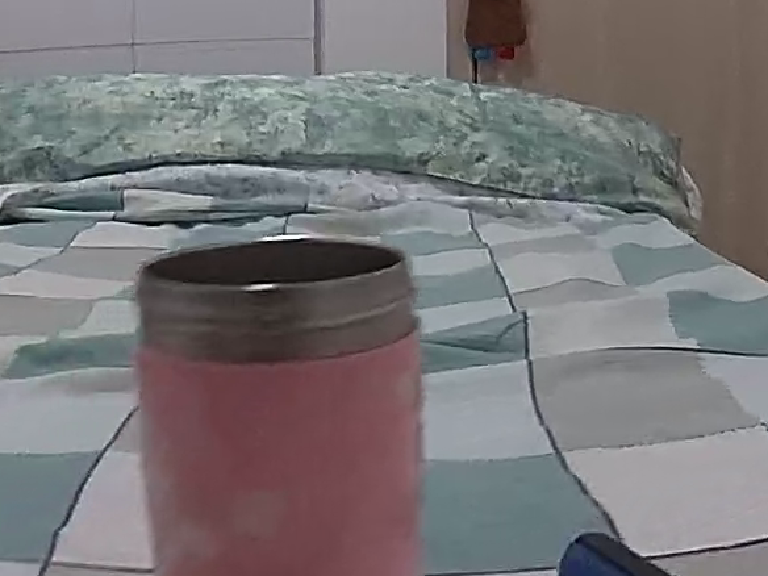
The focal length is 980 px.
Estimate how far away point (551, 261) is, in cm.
78.5
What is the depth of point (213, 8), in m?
2.244
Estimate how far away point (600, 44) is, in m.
2.192
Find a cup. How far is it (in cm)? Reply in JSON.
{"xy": [280, 366], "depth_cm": 24.5}
